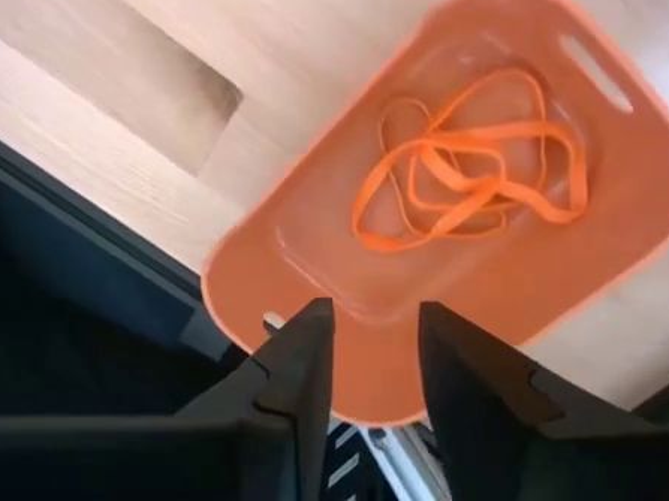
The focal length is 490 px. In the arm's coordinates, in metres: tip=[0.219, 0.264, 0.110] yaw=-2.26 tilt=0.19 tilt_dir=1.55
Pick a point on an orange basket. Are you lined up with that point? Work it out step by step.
Orange basket: at (632, 141)
Spot straight below the gripper: (397, 164)
Gap right in the picture: about 0.075 m
Gap up in the picture: about 0.022 m
Picture right, in the arm's axes = (cos(yaw), sin(yaw)) = (cos(-2.26), sin(-2.26)) = (-0.636, -0.772)
Picture up, in the arm's axes = (-sin(yaw), cos(yaw)) = (0.772, -0.636)
Move = gap right * picture right + gap up * picture up = 0.075 * (-0.636, -0.772) + 0.022 * (0.772, -0.636) = (-0.031, -0.072) m
Goal = tip + move = (0.219, 0.264) + (-0.031, -0.072) = (0.188, 0.192) m
Distance to move = sqrt((-0.031)^2 + (-0.072)^2) = 0.078 m
Lined up (within 0.02 m)? 0.078 >= 0.02, so no
